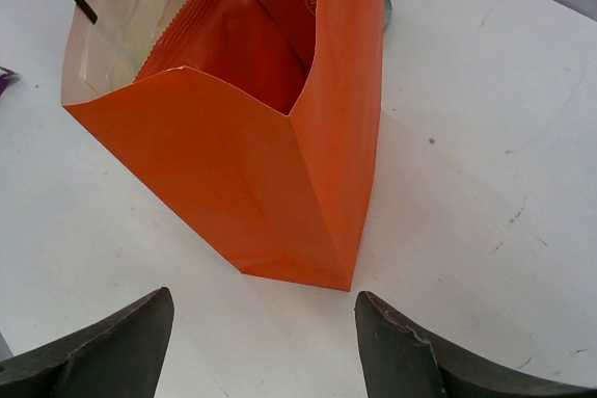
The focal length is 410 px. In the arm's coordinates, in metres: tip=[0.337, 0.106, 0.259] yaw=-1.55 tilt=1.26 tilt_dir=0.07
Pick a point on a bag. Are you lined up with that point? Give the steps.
Bag: at (237, 106)
Going straight down, the gripper lands at: (319, 367)
Error right in the picture ≈ -0.008 m
Error up in the picture ≈ 0.072 m
Picture right, in the arm's axes = (cos(yaw), sin(yaw)) = (cos(-1.55), sin(-1.55)) = (0.021, -1.000)
Picture up, in the arm's axes = (-sin(yaw), cos(yaw)) = (1.000, 0.021)
Move = error right * picture right + error up * picture up = -0.008 * (0.021, -1.000) + 0.072 * (1.000, 0.021) = (0.072, 0.010) m
Target = tip + move = (0.337, 0.106) + (0.072, 0.010) = (0.409, 0.116) m
Length of the move = sqrt(0.072^2 + 0.010^2) = 0.073 m
Lined up (within 0.02 m)? 0.073 >= 0.02, so no
